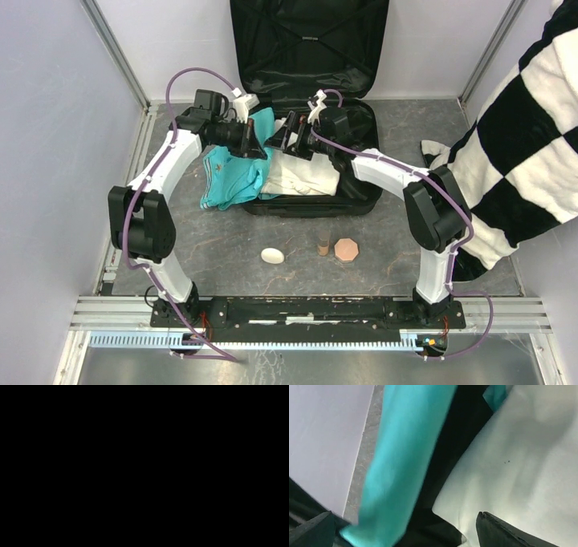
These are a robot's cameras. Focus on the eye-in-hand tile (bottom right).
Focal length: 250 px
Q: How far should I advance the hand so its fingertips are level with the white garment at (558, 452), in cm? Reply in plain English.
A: 3.6 centimeters more.
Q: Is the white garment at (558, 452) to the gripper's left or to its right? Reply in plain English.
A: It's right for the white garment at (558, 452).
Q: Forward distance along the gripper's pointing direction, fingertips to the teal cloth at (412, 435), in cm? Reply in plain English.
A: About 3.2 centimeters along the axis.
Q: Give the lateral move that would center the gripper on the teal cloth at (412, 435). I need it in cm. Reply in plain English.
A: My estimate is 0.4 centimeters to the right.
